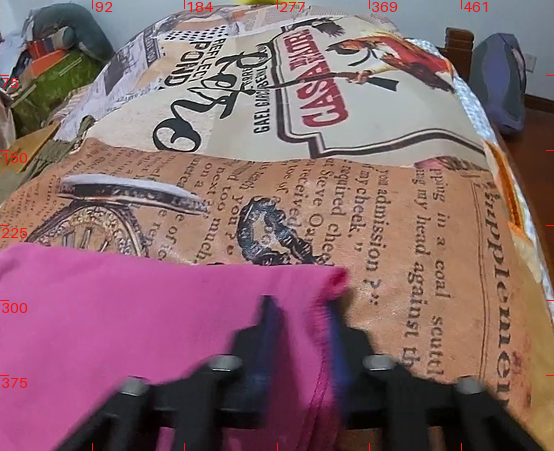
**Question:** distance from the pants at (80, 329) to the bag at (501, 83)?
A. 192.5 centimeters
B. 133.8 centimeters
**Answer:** B

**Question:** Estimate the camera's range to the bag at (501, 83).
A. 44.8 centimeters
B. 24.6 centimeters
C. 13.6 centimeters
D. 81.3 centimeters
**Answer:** D

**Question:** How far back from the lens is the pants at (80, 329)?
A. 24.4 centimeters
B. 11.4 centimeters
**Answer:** B

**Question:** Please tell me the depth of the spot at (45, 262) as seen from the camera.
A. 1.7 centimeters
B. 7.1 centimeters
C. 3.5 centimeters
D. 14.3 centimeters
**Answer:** D

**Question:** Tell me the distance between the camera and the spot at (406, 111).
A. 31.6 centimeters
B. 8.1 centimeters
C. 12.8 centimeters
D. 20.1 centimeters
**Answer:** D

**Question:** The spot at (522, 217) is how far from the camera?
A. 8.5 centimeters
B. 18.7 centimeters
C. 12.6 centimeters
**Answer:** B

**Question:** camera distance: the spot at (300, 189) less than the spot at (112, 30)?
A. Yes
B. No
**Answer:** A

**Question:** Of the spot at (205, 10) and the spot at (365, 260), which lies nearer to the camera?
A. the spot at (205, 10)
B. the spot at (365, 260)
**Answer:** B

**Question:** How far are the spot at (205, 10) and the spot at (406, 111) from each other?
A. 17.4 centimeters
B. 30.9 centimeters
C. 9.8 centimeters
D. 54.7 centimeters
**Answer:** D

